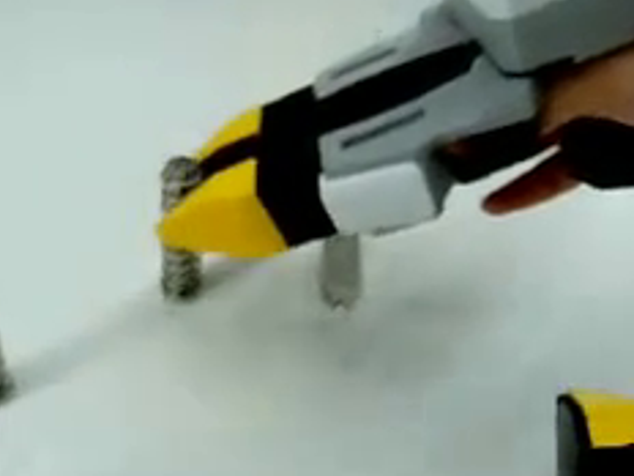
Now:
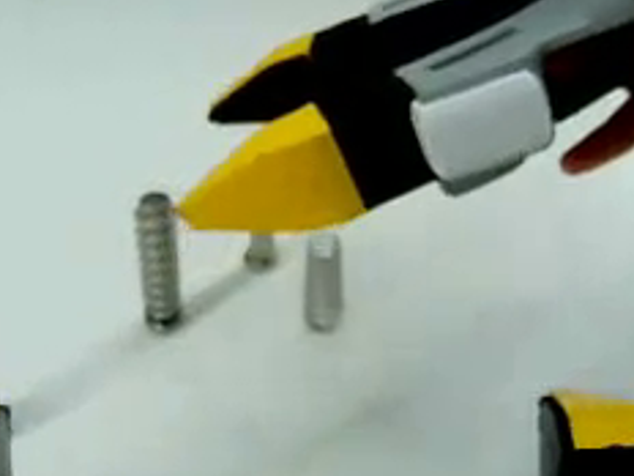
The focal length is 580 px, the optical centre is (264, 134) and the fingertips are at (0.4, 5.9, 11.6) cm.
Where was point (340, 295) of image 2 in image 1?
[358, 274]
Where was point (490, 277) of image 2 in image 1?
[502, 269]
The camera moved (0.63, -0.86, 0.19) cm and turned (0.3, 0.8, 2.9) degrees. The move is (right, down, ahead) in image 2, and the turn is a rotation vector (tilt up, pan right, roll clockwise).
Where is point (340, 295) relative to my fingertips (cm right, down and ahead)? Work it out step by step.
Same point in image 1: (358, 274)
Lens distortion: small
Without the rotation = (358, 274) rotated by (-0.3, -0.8, -2.9) degrees = (357, 272)
Parallax in y = 272 - 295 = -23 px
Pixels from centre = 272 - 134 = 138 px
Depth = (focal length * move down - pixels from centre * move ahead) / parallax = (580 * (-0.86) - 138 * 0.19) / (-23) = (-498.8 - 26.22) / (-23) = -525.02 / (-23) = 22.8 cm
Right of the camera ≈ 3.1 cm
Down from the camera ≈ 6.5 cm
From the fingertips = (right, down, depth) - fingertips = (3.1, 6.5, 22.8) - (0.4, 5.9, 11.6) = (2.7, 0.6, 11.2) cm
Is that point where the fingertips would close? no
